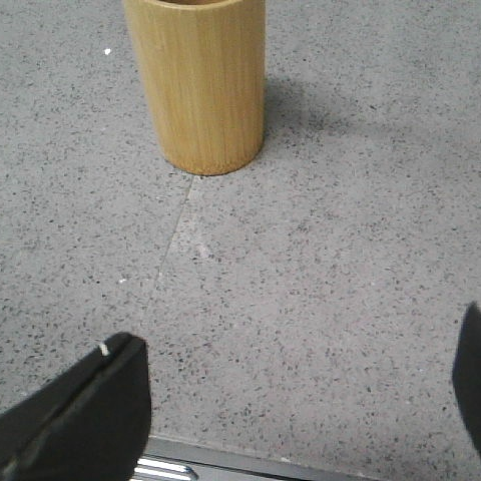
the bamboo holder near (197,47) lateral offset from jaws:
left by 5.4 centimetres
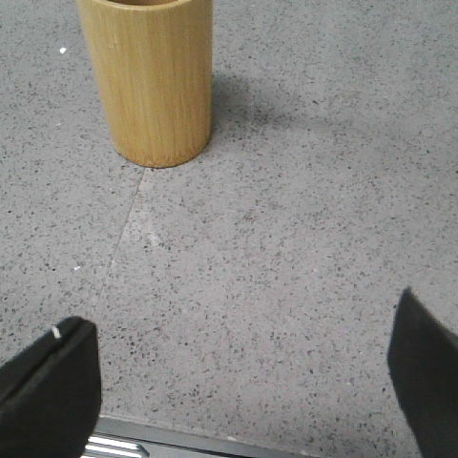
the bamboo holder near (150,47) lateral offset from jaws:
left by 5.1 centimetres
